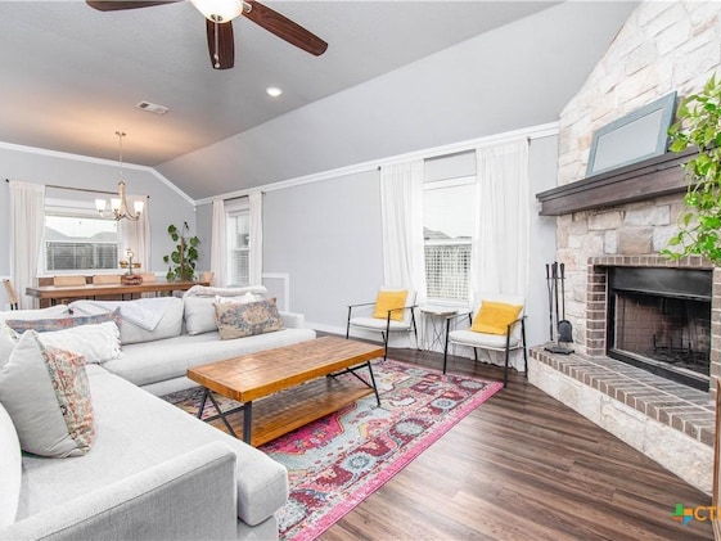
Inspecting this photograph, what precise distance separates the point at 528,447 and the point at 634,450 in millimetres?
607

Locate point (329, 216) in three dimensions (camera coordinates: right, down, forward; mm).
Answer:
(-464, -818, 5610)

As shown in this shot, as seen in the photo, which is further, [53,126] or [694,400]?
[53,126]

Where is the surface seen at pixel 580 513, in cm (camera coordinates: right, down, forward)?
(99, 110, 164)

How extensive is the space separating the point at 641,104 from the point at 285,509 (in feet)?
11.1

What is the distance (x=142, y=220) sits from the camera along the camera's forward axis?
7.03 meters

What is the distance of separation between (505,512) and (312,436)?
46.7 inches

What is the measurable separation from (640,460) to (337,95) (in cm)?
412

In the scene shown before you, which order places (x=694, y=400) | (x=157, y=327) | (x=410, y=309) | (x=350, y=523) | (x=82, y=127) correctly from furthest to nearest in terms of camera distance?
(x=82, y=127) > (x=410, y=309) > (x=157, y=327) > (x=694, y=400) > (x=350, y=523)

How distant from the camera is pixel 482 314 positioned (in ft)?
12.3

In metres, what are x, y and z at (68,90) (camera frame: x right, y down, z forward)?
(-3.17, -1.96, 4.09)

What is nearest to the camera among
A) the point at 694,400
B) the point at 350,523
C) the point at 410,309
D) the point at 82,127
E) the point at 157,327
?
the point at 350,523

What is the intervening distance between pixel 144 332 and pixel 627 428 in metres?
3.56

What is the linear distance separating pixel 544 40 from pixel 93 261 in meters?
7.40

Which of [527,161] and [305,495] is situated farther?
[527,161]

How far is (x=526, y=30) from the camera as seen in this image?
288 cm

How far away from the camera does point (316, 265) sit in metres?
5.83

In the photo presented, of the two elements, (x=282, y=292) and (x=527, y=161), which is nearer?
(x=527, y=161)

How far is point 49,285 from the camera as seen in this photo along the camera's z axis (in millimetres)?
5375

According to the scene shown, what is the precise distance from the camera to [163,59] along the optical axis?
11.3ft

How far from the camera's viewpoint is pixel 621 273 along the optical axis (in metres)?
2.83

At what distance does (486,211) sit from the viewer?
3.99m

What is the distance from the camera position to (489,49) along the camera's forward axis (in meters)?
3.12
